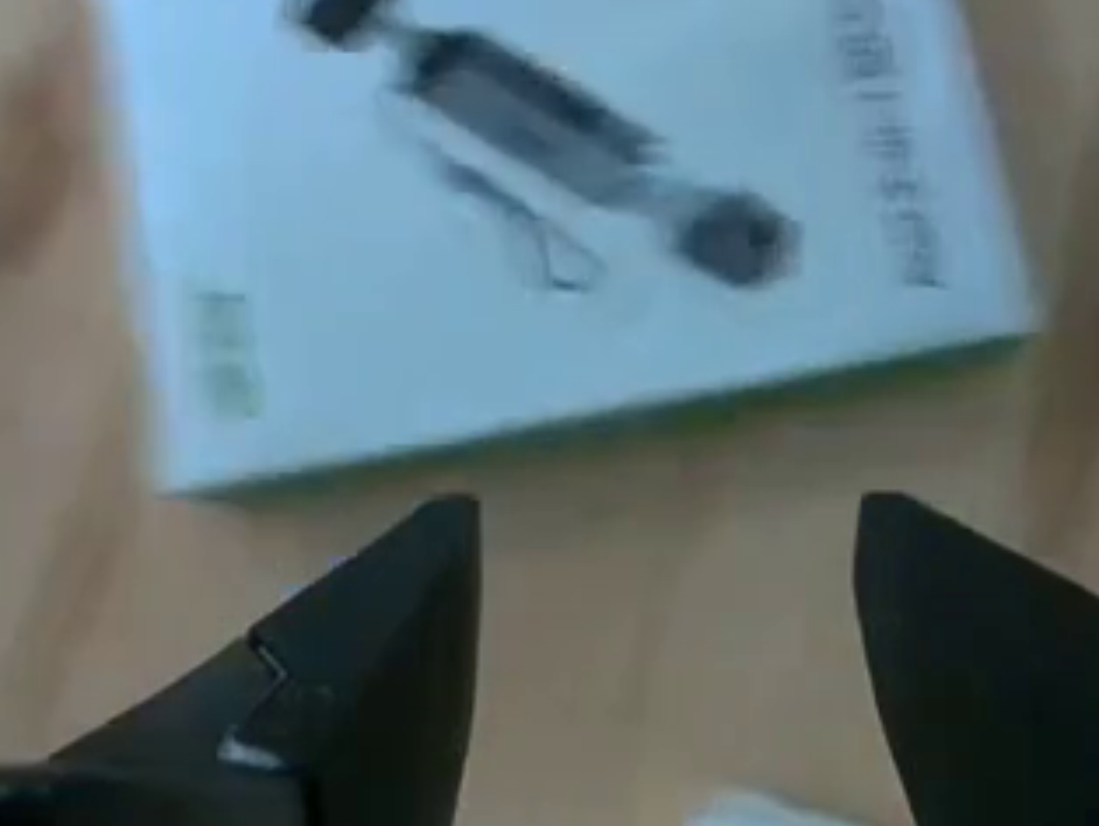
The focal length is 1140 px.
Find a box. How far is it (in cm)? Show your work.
Location: (561, 169)
Opposite edges: (127, 213), (967, 45)
Size in pixels = sqrt((967 - 127)**2 + (213 - 45)**2) = 857 px
True size ~ 11.8 cm
Distance = focal length * true size / size in pixels = 1140 * 11.8 / 857 = 15.7 cm
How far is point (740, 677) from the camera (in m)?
0.155
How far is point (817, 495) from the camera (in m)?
0.158
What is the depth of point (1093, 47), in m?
0.165
